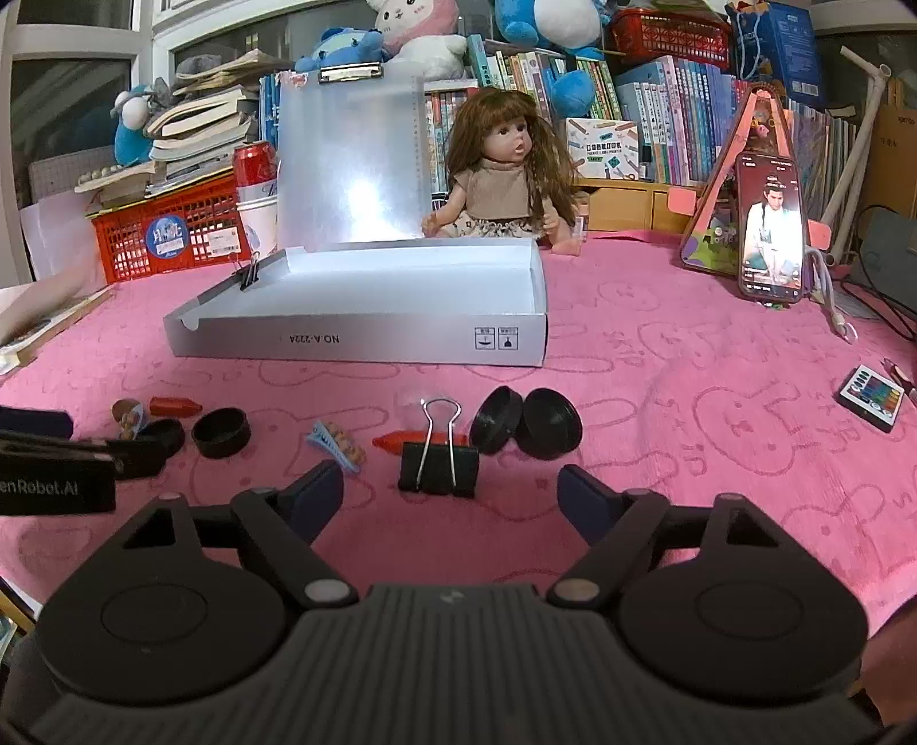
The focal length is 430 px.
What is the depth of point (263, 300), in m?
0.401
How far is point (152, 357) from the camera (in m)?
0.313
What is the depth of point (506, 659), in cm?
4.3
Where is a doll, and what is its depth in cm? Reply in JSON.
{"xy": [510, 169], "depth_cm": 52.1}
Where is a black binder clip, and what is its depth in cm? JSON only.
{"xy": [431, 469], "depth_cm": 17.8}
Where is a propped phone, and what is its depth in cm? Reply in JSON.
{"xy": [772, 226], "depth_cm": 34.8}
